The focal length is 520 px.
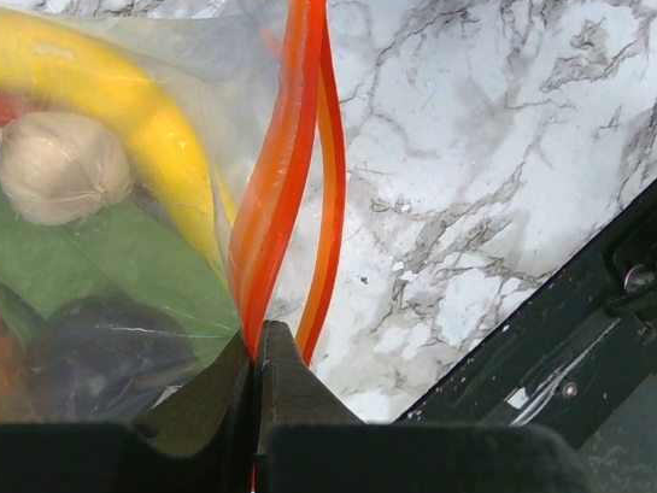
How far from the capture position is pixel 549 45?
37.7 centimetres

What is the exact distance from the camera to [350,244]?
1.081ft

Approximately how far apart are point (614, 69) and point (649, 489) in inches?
13.21

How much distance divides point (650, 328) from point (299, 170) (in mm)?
400

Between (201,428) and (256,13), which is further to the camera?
(256,13)

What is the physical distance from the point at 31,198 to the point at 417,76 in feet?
0.791

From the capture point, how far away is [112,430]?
0.032m

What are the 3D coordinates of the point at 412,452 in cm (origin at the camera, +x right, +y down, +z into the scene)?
(0.5, 1.3, 3.3)

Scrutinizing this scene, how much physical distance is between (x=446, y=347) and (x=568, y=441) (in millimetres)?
135

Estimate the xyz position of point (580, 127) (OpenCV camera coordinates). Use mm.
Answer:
(180, -85, 392)

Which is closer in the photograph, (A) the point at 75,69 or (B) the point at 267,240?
(B) the point at 267,240

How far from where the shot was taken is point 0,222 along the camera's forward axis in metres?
0.211

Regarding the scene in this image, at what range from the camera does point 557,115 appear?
384mm

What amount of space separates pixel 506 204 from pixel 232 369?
309mm

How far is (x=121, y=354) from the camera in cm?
23.2

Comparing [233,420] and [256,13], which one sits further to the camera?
[256,13]

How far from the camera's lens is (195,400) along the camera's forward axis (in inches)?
3.38

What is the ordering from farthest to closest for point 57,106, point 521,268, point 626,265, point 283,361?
point 626,265, point 521,268, point 57,106, point 283,361

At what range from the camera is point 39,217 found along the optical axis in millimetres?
208

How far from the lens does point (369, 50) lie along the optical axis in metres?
0.328

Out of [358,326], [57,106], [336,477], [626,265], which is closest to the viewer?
[336,477]

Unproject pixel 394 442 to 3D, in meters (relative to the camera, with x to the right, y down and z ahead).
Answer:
(0.004, 0.012, 0.033)

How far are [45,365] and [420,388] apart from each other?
0.769 ft
